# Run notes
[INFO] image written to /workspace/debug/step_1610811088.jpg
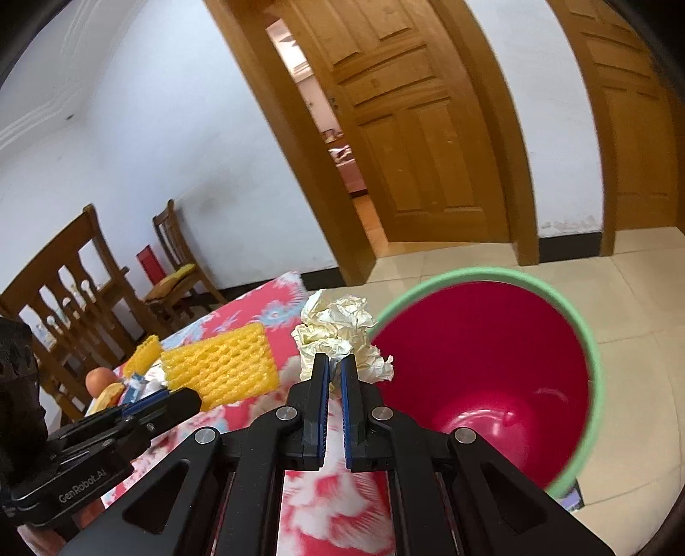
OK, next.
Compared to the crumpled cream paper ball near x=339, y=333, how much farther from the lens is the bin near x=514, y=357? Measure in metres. 0.13
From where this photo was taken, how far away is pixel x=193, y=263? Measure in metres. 1.65
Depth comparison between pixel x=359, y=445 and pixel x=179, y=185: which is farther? pixel x=179, y=185
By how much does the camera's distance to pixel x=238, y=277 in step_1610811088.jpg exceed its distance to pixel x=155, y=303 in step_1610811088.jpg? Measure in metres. 0.31
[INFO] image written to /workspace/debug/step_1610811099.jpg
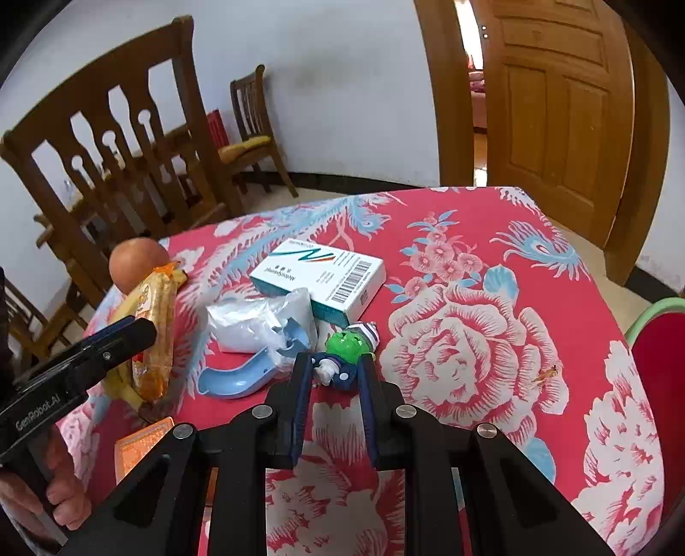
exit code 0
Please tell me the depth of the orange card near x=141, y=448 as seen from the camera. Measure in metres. 0.08
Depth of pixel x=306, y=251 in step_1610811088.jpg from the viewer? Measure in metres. 1.43
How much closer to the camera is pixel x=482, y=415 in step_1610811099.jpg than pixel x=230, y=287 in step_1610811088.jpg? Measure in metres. 1.80
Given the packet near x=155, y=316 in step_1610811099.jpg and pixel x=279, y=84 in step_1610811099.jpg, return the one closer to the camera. packet near x=155, y=316 in step_1610811099.jpg
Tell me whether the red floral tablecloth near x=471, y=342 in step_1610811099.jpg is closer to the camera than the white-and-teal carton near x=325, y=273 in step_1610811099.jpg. Yes
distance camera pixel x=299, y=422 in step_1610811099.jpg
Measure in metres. 0.08
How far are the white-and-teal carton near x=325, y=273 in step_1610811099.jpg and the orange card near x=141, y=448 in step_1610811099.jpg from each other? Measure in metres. 0.15
